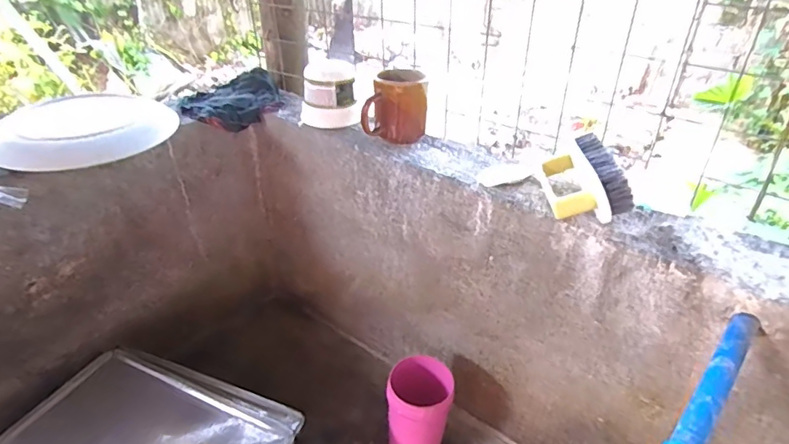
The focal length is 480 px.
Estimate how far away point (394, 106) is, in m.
0.620
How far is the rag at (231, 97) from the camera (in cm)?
79.9
